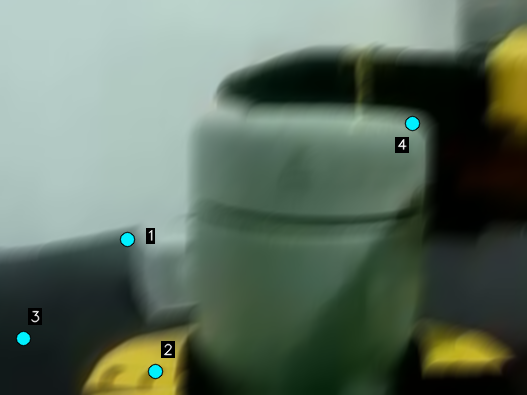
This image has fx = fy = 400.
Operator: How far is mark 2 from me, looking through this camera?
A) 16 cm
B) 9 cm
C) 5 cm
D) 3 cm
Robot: B
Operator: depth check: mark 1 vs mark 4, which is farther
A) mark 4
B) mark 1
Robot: B
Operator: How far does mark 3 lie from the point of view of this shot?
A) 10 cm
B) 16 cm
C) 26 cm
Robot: C
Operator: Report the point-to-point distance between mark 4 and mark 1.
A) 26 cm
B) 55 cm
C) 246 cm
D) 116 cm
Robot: B
